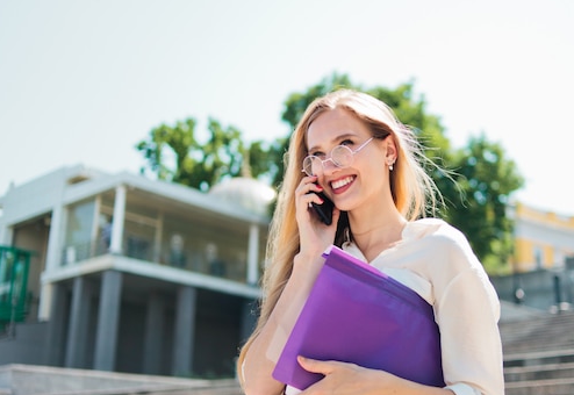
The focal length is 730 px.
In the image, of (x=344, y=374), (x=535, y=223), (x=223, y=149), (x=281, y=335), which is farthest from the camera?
(x=535, y=223)

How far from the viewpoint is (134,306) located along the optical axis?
29261mm

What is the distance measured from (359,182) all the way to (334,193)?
3.0 inches

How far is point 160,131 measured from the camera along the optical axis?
34.4m

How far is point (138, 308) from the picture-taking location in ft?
96.5

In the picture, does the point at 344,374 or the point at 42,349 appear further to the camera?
the point at 42,349

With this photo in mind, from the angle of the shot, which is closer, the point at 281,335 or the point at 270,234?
the point at 281,335

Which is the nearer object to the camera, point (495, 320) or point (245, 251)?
point (495, 320)

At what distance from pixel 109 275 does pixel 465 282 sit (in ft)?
76.0

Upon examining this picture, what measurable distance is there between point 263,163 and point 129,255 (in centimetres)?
1165

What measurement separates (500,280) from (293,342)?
28.8 metres

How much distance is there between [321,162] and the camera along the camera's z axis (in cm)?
193

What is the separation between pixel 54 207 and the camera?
1042 inches

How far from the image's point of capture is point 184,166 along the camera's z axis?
113 feet

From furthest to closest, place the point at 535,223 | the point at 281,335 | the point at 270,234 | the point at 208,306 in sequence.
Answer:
the point at 535,223 > the point at 208,306 > the point at 270,234 > the point at 281,335

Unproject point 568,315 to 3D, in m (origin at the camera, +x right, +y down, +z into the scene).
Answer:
(5.88, 2.46, 14.98)

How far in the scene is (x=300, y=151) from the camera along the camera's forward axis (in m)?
2.12

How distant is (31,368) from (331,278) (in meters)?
13.8

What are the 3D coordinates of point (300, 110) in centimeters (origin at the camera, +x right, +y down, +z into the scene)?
(52, -335, 2808)

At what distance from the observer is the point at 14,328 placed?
24571 millimetres

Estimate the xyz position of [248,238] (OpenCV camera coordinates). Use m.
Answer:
(-1.62, 1.72, 30.27)

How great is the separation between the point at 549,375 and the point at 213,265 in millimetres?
20759

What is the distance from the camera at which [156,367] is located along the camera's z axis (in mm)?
25803
